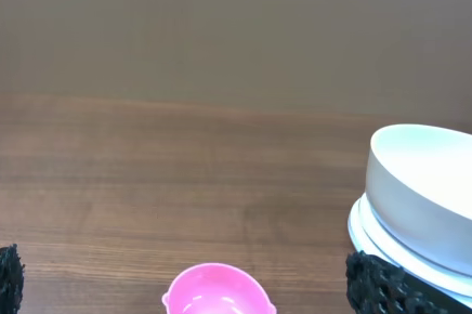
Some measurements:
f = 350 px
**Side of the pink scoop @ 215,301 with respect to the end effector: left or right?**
Right

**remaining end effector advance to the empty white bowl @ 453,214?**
0.127 m

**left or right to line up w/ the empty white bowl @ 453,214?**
Right

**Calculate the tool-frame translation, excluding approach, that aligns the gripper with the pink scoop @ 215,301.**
0.018 m to the right, 0.158 m down

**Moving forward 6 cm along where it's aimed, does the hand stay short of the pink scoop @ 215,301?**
Yes

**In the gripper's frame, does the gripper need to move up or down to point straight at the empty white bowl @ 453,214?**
Down

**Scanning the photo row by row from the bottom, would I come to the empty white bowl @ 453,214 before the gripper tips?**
No

